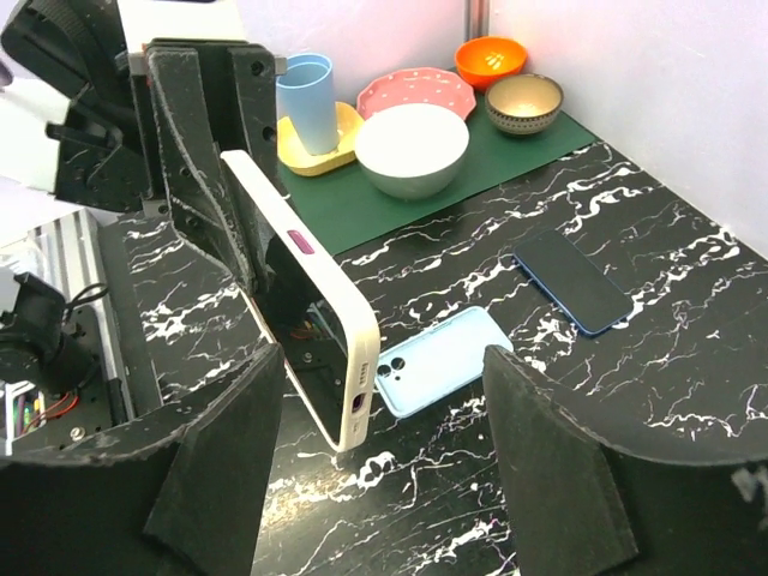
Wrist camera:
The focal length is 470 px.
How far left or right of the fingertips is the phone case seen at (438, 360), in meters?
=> Maybe 0.058 meters right.
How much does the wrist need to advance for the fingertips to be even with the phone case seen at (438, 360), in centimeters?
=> Around 19.9 centimeters to go.
